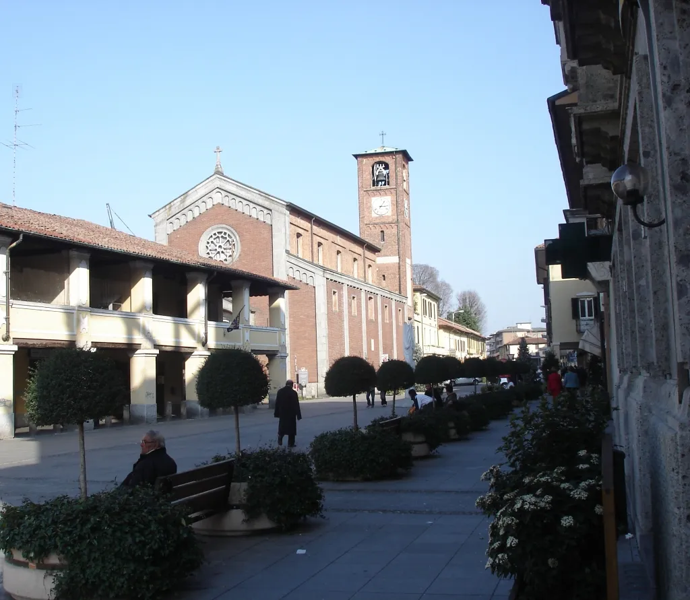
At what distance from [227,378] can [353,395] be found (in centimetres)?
473

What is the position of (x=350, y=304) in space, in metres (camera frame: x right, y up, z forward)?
(0.38, -0.31, 61.09)

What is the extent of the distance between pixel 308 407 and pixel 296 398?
74.6 ft

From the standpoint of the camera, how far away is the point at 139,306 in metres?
31.7

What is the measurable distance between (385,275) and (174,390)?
1672 inches

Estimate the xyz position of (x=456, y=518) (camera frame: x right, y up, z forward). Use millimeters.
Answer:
(1306, -2564, 9391)

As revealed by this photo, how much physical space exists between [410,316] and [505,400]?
50997 mm

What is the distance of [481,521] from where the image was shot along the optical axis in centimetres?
919

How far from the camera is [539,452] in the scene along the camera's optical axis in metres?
5.58

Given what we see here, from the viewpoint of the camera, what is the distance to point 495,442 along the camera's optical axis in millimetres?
19469

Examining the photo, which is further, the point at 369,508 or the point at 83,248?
the point at 83,248

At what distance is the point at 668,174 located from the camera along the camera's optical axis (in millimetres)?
4160

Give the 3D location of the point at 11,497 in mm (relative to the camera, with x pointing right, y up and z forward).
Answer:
(-5214, -3083, 12523)

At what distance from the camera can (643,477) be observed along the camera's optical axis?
19.6 ft

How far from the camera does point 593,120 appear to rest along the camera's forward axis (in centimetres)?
890

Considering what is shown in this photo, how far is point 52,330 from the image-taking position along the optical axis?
88.1 ft

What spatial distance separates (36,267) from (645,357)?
2585 cm

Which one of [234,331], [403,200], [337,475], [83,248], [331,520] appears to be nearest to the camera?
[331,520]

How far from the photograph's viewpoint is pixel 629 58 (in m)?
6.46

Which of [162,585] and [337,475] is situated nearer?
[162,585]

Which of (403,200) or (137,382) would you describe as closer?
(137,382)

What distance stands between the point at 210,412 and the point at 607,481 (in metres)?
33.5

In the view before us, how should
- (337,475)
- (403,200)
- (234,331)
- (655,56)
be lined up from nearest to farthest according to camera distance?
(655,56) → (337,475) → (234,331) → (403,200)
